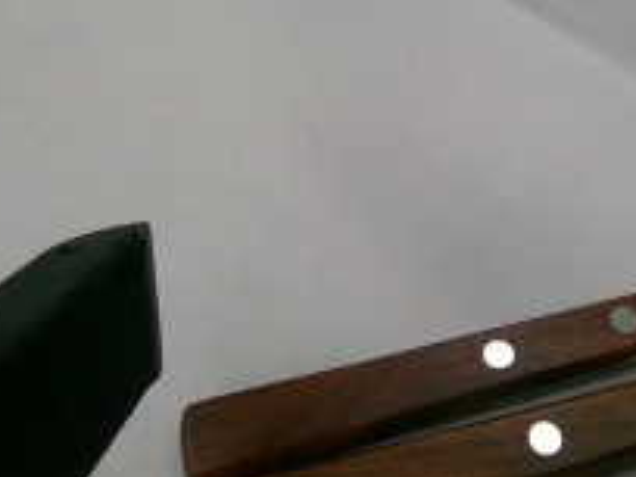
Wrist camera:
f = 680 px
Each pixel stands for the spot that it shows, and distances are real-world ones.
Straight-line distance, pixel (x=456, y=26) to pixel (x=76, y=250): 6 inches.
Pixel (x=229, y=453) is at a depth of 5 inches.
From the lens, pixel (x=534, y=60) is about 7 inches away.
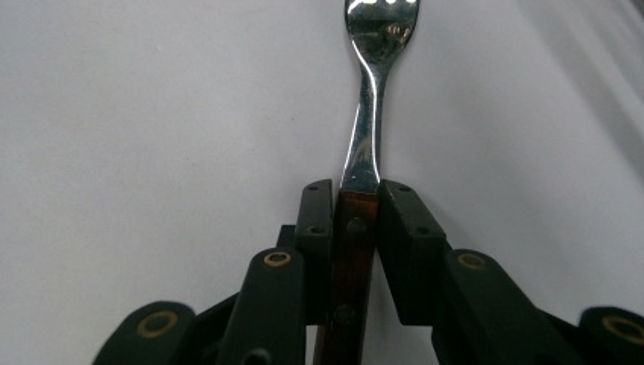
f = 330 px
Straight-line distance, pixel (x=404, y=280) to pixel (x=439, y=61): 3 inches.
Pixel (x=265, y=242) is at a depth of 4 inches.
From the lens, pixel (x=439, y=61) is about 4 inches away.
